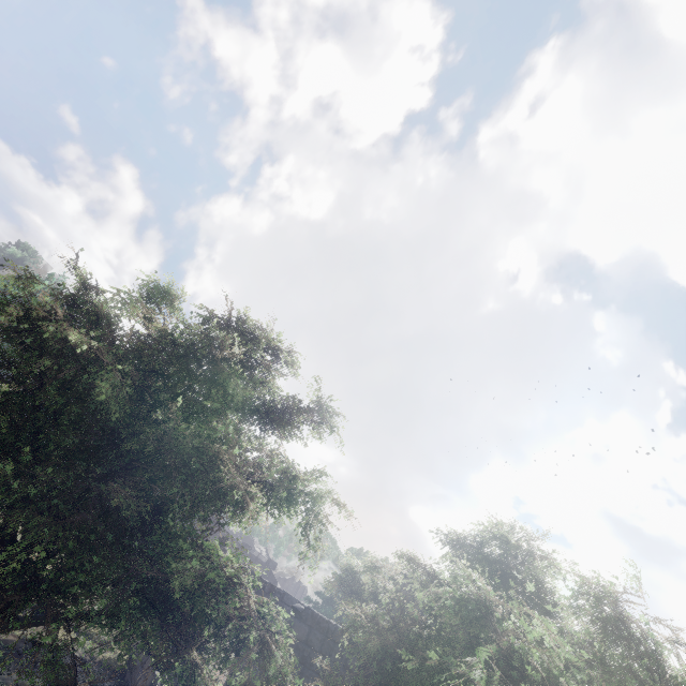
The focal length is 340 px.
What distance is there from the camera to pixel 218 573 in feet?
13.2

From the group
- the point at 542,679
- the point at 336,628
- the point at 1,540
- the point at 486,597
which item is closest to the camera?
the point at 542,679

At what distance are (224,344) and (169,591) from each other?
3.64 metres

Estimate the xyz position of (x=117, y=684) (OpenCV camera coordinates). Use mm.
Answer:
(-7251, 10972, 11023)

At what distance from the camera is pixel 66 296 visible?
6664 mm

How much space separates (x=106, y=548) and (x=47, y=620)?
1028mm

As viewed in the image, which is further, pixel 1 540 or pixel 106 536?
pixel 1 540

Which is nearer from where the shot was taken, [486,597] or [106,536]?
[486,597]

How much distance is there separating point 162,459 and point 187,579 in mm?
2045

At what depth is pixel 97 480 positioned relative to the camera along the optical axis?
4812 mm

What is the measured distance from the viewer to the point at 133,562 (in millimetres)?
4676

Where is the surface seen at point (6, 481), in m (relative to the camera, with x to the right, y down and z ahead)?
(-4.86, 2.01, 4.96)

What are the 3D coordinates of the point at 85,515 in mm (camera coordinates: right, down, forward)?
(-3294, 2198, 4383)

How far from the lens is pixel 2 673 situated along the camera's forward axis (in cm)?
829

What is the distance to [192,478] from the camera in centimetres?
499

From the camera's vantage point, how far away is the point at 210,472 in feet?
16.6

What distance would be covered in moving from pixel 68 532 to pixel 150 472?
3.73 feet

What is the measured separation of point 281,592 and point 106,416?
1400cm

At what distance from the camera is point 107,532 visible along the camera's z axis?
4.83 metres

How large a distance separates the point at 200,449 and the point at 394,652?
492 centimetres

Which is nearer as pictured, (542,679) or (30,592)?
(542,679)

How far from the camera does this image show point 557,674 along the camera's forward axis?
9.57ft

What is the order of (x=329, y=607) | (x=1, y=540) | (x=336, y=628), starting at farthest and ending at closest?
(x=329, y=607)
(x=336, y=628)
(x=1, y=540)
